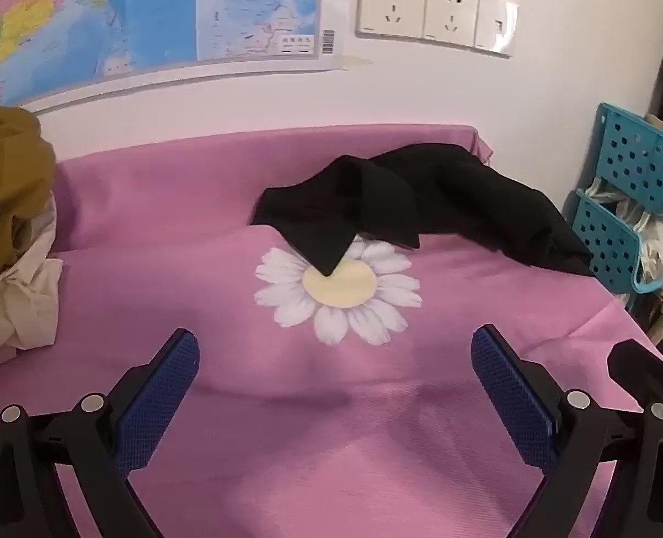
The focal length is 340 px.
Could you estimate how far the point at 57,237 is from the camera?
1.011ft

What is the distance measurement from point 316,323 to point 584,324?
0.861ft

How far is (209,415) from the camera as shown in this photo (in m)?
0.20

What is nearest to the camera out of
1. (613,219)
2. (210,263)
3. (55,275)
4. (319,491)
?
(319,491)

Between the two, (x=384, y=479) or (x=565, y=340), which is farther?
(x=565, y=340)

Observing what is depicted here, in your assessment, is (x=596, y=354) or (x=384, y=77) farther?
(x=384, y=77)

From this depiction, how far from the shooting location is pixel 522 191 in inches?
12.84

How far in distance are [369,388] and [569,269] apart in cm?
27.7

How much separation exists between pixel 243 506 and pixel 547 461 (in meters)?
0.17

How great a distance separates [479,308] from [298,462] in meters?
0.20

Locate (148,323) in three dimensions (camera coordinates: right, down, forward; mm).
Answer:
(-148, 47, 248)

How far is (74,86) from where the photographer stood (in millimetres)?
256

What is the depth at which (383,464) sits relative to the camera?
189mm

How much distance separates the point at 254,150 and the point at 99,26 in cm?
24.1

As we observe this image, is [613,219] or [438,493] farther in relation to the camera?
[613,219]

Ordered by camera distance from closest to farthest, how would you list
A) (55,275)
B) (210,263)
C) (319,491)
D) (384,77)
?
1. (319,491)
2. (55,275)
3. (210,263)
4. (384,77)

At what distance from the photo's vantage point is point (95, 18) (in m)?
0.22

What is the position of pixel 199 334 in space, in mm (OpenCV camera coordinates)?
(-102, 53, 249)

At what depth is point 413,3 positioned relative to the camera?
1.035ft

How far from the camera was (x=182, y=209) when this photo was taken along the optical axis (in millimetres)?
367

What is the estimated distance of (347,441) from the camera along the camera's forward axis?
200 millimetres

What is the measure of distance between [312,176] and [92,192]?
273 millimetres

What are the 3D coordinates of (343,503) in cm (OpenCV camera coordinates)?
(0.7, 14.0, 16.8)
